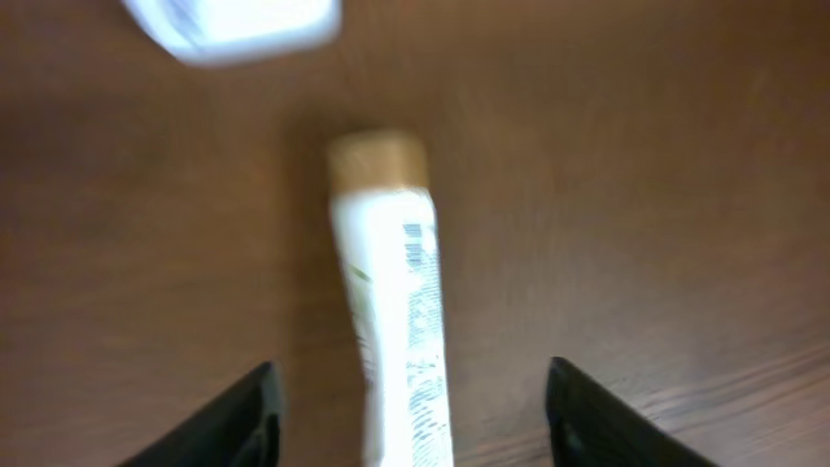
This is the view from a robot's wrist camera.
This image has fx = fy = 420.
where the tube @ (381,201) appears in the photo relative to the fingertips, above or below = Above.
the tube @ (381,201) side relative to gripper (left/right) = Left.
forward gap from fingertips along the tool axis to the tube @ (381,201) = 10 cm.
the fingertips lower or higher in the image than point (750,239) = Lower.
